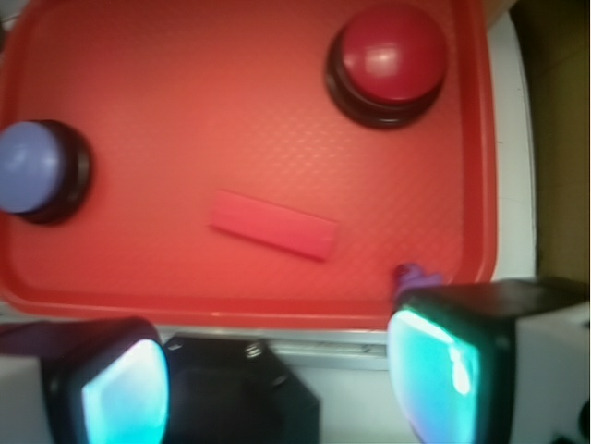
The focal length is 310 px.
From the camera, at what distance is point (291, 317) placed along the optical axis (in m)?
0.22

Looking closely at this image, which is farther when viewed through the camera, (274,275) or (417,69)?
(274,275)

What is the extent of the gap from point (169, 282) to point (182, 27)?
0.21m

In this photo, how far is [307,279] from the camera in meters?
0.23

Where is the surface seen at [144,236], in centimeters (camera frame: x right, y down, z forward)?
(-10.8, 0.8, 24.0)

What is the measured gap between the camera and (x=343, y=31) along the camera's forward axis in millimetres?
203

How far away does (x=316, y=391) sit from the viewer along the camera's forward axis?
231mm

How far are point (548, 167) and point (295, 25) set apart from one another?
8.81 inches

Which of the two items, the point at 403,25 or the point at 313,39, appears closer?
the point at 403,25

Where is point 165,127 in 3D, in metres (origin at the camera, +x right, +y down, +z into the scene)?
(-0.092, -0.079, 0.240)

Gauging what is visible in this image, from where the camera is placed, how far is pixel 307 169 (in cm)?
23.1

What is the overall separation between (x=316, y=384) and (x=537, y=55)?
1.002 ft

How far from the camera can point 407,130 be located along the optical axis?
22.6 cm

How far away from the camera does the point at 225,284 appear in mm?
235

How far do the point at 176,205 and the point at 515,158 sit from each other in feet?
0.87

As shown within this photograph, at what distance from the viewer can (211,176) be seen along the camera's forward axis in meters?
0.24

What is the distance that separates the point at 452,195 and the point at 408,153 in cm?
4.5

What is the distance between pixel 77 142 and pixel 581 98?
1.219ft

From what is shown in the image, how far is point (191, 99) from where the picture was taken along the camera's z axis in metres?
0.24

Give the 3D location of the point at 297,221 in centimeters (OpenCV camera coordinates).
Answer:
(1.2, -0.3, 22.0)
